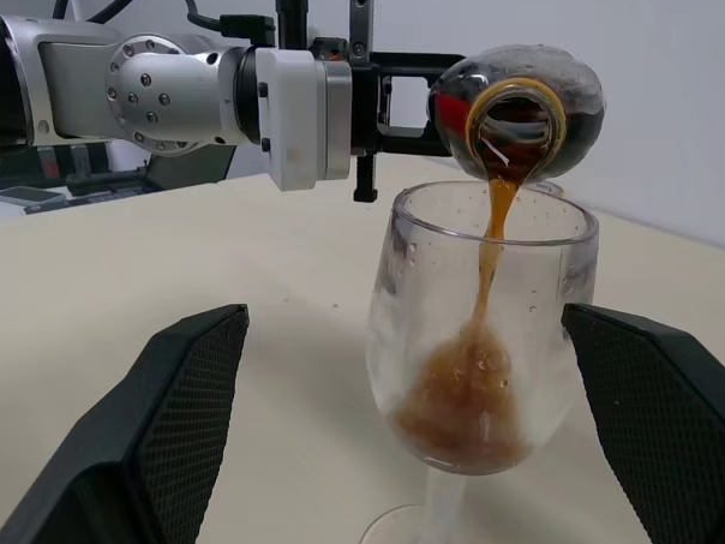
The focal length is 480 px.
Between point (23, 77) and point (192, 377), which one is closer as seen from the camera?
point (192, 377)

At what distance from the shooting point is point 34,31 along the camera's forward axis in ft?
0.699

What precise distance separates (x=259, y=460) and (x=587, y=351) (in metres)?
0.216

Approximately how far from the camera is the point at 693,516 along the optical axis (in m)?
0.065

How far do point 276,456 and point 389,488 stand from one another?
6.6cm

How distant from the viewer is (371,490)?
25.0 cm

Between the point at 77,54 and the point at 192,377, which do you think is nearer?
the point at 192,377

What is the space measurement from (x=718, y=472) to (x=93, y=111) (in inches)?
10.59

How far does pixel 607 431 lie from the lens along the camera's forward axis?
88 millimetres

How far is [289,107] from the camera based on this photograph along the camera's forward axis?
0.192 metres

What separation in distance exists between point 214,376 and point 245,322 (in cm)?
2.2

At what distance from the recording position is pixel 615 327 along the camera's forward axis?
8.6 centimetres

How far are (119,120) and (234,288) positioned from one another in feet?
0.771

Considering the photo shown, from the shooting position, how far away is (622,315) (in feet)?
0.296

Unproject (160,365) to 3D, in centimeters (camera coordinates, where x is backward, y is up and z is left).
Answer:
(-6.9, -1.4, 3.0)

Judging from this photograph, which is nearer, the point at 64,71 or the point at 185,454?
the point at 185,454

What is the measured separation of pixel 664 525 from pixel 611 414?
0.065ft

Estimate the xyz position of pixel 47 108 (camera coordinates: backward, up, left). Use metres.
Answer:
(-0.223, 0.079, 0.152)

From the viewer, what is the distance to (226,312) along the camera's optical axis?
9.2 centimetres

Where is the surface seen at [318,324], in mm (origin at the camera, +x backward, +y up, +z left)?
(-392, -44, 37)

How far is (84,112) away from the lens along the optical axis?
0.754 feet
